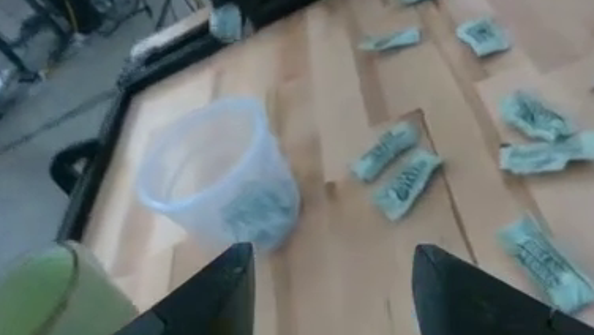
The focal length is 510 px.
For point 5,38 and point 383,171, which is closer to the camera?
point 383,171

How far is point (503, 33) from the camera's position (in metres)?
0.424

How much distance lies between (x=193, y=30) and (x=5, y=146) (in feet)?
10.881

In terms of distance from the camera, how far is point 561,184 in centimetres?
30.2

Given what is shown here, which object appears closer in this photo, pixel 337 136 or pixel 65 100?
pixel 337 136

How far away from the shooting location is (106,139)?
61.9 centimetres

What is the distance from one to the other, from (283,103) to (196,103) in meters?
0.140

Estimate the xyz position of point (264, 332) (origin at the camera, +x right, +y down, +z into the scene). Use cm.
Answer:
(-2.1, 10.8, 33.2)

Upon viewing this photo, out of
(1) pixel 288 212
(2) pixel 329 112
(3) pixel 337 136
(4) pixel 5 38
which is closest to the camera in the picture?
(1) pixel 288 212

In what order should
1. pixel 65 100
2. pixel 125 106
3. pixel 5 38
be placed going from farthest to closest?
pixel 5 38 → pixel 65 100 → pixel 125 106

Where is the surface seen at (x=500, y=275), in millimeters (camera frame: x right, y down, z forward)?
(112, 60, 281)

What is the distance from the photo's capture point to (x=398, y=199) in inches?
13.63

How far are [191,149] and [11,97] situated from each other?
4.333 meters

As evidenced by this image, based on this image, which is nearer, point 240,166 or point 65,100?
point 240,166

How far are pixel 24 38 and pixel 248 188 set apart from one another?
437.0cm

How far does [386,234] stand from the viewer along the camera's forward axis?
0.339 metres

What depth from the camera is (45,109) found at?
3.568 m

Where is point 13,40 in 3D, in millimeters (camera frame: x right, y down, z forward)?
(-2230, -998, 3985)

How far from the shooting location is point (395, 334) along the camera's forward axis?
0.288m

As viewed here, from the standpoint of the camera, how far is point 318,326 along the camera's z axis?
31.5 centimetres

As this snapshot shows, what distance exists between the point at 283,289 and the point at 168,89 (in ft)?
1.331

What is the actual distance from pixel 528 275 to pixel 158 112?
0.487 metres

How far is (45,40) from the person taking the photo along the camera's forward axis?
404.3 cm
